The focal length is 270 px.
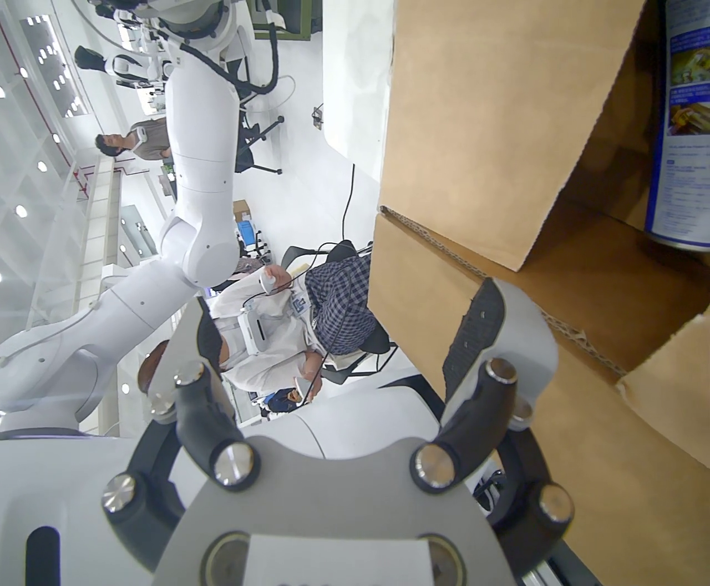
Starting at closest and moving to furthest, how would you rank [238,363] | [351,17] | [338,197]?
1. [351,17]
2. [238,363]
3. [338,197]

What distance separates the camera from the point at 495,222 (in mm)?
151

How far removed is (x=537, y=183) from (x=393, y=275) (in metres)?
0.125

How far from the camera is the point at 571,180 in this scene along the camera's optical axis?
21.6 cm

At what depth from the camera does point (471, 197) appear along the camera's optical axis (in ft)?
0.516

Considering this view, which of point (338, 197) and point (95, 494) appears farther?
point (338, 197)

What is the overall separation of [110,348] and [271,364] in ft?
2.158

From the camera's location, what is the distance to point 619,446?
0.111 metres

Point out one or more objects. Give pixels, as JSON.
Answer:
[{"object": "can", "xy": [684, 138]}]

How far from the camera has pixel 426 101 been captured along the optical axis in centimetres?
15.5

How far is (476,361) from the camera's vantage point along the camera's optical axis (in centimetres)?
8.1

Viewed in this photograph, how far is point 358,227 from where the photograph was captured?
177.1cm

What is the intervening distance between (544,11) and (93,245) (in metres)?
6.238

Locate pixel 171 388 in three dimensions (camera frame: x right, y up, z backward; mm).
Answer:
(-54, -33, -79)

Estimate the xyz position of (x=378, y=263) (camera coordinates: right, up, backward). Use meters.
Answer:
(0.028, 0.018, -0.244)

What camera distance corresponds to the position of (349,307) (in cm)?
76.3

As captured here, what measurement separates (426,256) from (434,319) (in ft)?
0.160

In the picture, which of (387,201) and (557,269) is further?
(387,201)
